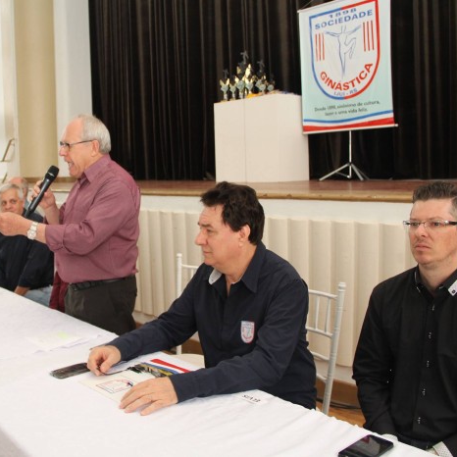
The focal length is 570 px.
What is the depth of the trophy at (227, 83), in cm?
534.6
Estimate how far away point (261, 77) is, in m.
5.492
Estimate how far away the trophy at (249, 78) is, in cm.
534.0
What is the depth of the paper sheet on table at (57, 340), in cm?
187.5
